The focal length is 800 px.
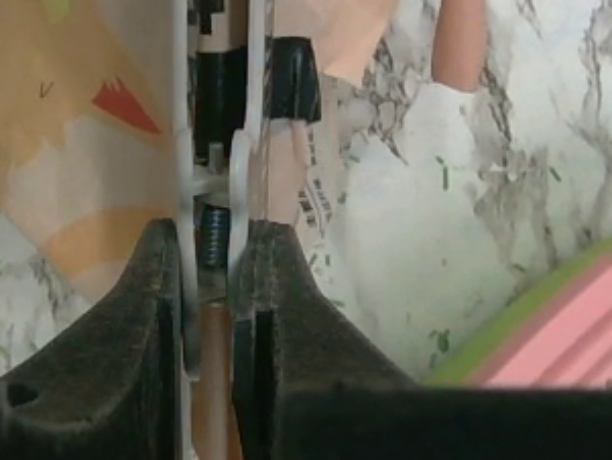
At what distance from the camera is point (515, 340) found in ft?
0.901

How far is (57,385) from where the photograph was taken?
7.7 cm

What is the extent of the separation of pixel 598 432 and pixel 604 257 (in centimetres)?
26.9

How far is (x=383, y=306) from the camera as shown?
34.9 cm

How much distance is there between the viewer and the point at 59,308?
305 mm

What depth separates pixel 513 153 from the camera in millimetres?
366

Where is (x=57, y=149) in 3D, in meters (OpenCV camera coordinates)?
(-0.065, -0.021, 0.205)

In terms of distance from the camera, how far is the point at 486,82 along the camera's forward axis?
0.360 m

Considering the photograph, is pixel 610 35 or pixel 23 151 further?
pixel 610 35

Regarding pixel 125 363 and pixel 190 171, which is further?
pixel 190 171

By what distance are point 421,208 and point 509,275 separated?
0.173ft

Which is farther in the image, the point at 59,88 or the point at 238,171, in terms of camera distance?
the point at 59,88

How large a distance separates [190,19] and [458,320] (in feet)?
0.808

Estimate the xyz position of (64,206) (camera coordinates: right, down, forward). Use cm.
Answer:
(-6.4, -0.6, 20.8)

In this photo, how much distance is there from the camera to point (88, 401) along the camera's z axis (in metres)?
0.072

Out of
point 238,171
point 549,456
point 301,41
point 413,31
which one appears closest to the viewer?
point 549,456

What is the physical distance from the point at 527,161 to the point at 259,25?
0.248 m

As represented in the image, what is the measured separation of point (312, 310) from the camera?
101 millimetres

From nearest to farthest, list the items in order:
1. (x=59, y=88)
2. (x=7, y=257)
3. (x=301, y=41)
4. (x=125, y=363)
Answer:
(x=125, y=363)
(x=301, y=41)
(x=59, y=88)
(x=7, y=257)

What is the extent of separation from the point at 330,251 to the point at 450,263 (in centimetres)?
5.6

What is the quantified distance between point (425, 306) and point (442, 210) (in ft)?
0.138

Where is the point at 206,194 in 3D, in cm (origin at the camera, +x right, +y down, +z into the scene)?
(-1.8, -0.6, 14.0)

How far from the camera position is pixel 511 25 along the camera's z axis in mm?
362
